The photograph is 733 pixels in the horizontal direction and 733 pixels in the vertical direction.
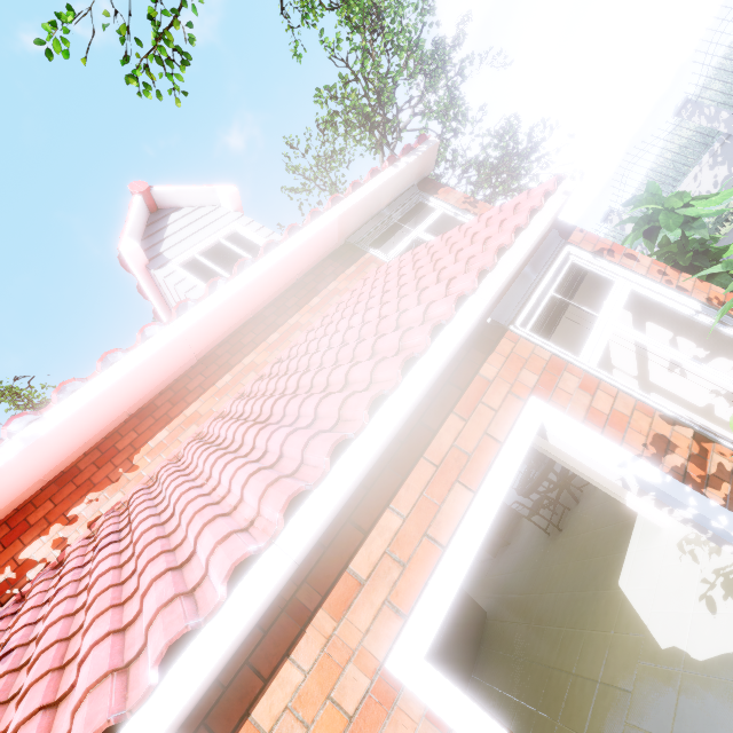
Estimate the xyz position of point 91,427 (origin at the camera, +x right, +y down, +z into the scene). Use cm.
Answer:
(-307, 68, 408)

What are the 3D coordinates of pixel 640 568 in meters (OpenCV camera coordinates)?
(3.12, 2.30, 4.17)

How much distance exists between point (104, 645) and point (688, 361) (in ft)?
13.4

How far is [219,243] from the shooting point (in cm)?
660

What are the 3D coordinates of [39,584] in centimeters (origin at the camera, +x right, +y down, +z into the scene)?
(-290, 193, 325)

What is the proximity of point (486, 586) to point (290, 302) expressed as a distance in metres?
7.89

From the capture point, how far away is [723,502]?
2189 mm

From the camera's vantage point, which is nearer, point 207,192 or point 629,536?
point 629,536

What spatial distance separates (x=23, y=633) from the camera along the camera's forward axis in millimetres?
2502

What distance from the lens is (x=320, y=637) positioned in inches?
67.7

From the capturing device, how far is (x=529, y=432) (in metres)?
2.32

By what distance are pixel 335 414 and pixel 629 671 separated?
3942 millimetres

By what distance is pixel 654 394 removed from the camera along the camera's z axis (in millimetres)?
4234

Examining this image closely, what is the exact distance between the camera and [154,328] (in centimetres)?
457

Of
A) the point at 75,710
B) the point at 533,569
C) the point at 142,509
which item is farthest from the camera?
the point at 533,569

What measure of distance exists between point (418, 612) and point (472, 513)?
563 mm

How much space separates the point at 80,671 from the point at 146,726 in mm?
613

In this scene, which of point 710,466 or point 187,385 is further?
point 187,385

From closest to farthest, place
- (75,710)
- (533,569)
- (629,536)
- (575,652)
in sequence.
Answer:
(75,710) → (575,652) → (629,536) → (533,569)

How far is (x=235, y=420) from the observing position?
3.53m

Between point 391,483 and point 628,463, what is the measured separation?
1467mm

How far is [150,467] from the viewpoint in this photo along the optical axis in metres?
4.14

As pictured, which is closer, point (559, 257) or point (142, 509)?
point (142, 509)
